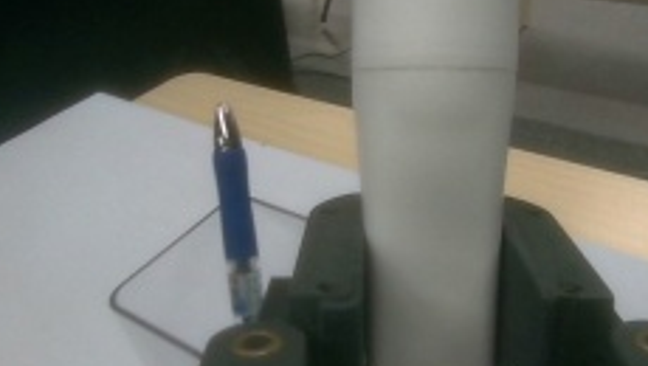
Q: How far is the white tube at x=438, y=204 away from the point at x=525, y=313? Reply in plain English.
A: The white tube at x=438, y=204 and the point at x=525, y=313 are 2 cm apart.
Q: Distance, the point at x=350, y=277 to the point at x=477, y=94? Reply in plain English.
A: The Euclidean distance from the point at x=350, y=277 to the point at x=477, y=94 measures 3 cm.
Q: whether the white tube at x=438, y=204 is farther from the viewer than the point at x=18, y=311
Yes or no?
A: No
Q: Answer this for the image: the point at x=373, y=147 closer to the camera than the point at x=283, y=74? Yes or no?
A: Yes
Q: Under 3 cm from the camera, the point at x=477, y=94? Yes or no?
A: No
